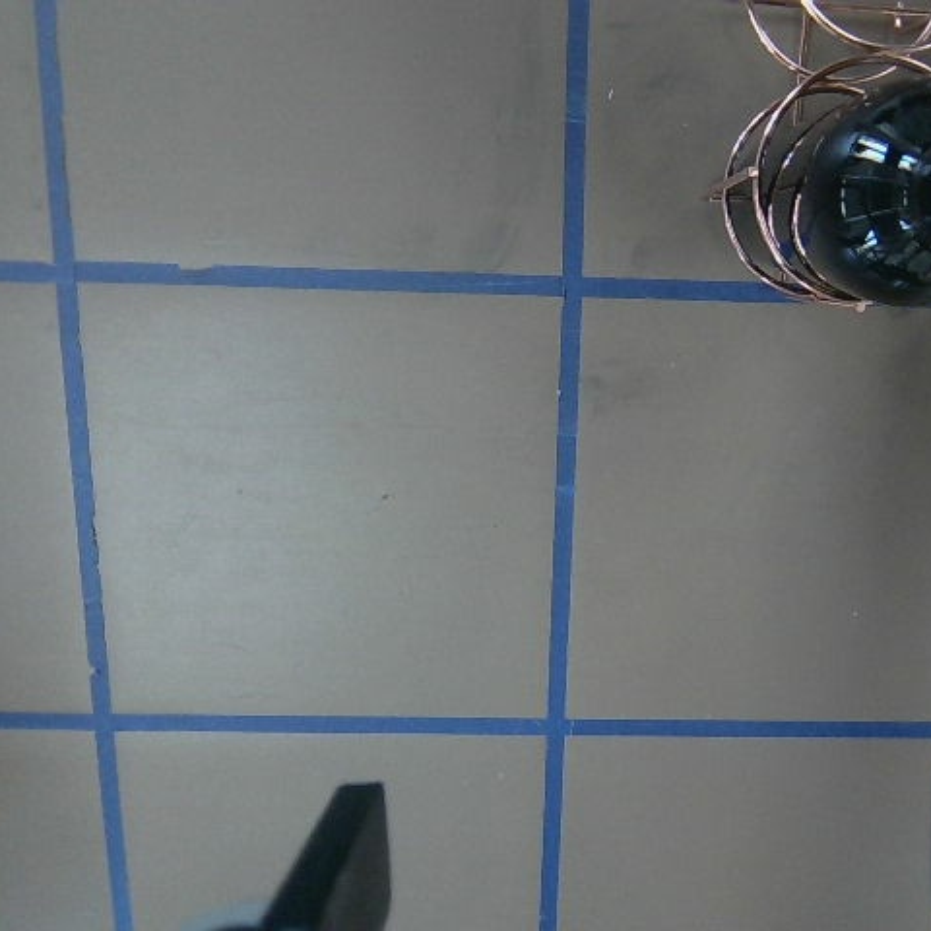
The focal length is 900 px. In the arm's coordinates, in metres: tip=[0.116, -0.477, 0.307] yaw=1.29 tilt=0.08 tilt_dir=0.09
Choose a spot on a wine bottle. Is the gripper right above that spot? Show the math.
Wine bottle: at (922, 183)
Where the gripper would land: (594, 476)
Error right in the picture ≈ 0.088 m
Error up in the picture ≈ 0.120 m
Picture right, in the arm's axes = (cos(yaw), sin(yaw)) = (cos(1.29), sin(1.29)) = (0.277, 0.961)
Picture up, in the arm's axes = (-sin(yaw), cos(yaw)) = (-0.961, 0.277)
Move = error right × picture right + error up × picture up = 0.088 × (0.277, 0.961) + 0.120 × (-0.961, 0.277) = (-0.091, 0.118) m
Target = tip + move = (0.116, -0.477) + (-0.091, 0.118) = (0.025, -0.359) m
Length of the move = √((-0.091)² + 0.118²) = 0.149 m
Lined up (within 0.02 m)? 0.149 ≥ 0.02, so no
